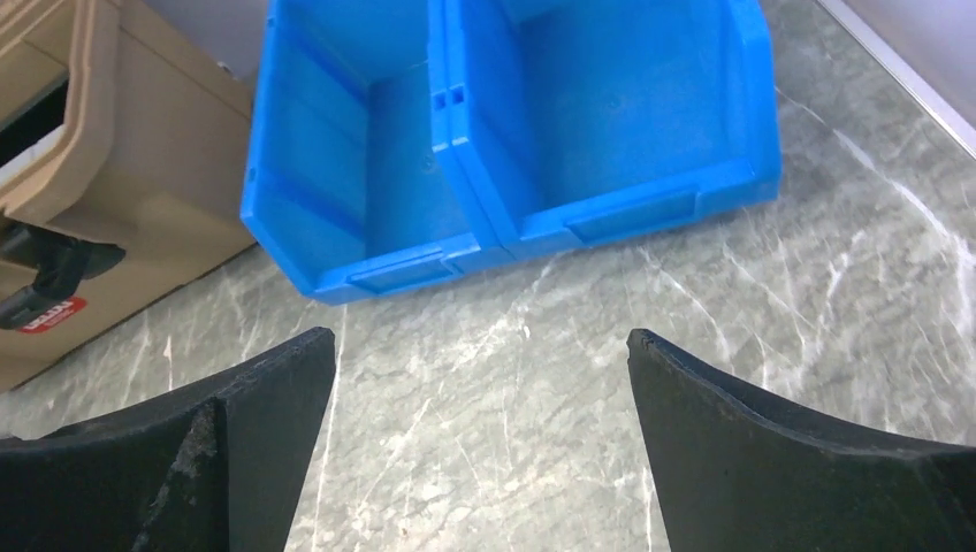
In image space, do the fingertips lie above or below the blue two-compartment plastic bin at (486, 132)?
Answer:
Below
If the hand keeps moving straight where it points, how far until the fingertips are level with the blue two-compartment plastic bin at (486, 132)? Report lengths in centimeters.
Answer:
15.9
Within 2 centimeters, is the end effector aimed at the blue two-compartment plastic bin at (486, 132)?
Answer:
No
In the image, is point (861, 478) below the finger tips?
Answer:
Yes
